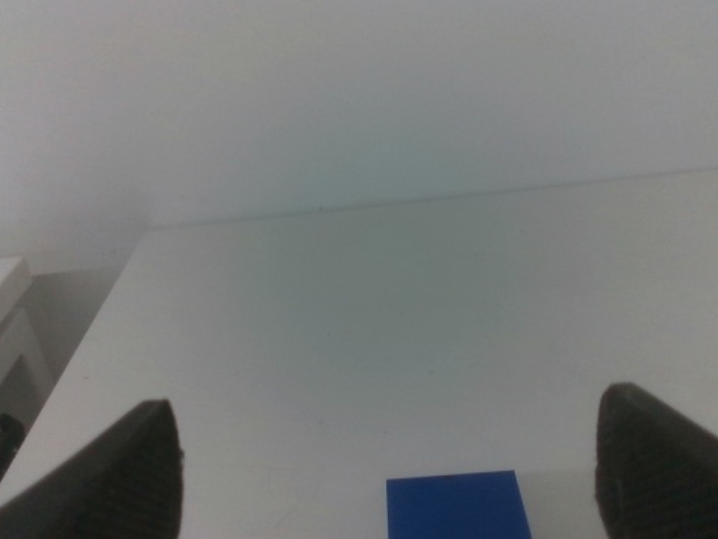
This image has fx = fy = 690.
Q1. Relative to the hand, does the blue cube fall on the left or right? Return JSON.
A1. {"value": "right"}

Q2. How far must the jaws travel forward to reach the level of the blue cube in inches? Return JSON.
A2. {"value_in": 4.2}

